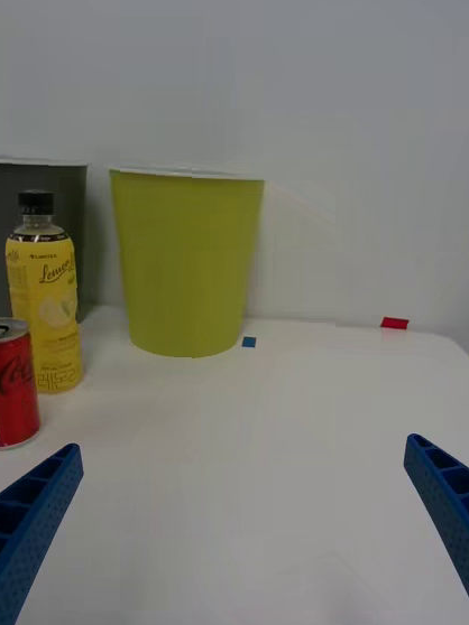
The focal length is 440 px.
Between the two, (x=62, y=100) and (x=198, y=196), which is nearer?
(x=198, y=196)

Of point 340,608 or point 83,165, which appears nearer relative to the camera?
point 340,608

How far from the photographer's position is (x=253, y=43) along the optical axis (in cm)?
58.4

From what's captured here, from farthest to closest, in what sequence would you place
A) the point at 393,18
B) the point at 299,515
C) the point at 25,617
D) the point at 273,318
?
1. the point at 273,318
2. the point at 393,18
3. the point at 299,515
4. the point at 25,617

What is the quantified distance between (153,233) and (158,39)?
0.28m

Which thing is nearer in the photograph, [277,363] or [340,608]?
[340,608]

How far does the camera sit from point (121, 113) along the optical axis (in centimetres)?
62.8

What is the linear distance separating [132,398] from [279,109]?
0.44 metres

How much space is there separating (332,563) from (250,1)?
0.63 m

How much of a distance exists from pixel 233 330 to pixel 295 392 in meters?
0.14

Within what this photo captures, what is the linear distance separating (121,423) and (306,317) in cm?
39.8

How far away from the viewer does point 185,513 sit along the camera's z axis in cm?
32.6

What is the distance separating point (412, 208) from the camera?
0.66 m

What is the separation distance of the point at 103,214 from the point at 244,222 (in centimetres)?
26.4

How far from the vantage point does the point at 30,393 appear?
38.1cm

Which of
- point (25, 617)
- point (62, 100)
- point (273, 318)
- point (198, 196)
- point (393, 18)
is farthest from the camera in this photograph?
point (273, 318)

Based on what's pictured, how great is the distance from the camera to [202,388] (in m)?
0.51

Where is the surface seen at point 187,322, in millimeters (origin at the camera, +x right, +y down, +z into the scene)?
(-59, 12, 559)

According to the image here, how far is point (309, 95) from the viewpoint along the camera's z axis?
604 mm

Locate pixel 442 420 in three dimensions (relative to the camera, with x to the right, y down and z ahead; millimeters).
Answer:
(229, 119, 474)

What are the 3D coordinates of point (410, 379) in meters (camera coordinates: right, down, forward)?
(0.228, 0.087, 0.563)

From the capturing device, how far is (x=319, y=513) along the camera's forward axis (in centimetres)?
33.5

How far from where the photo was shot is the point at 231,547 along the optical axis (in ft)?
0.99
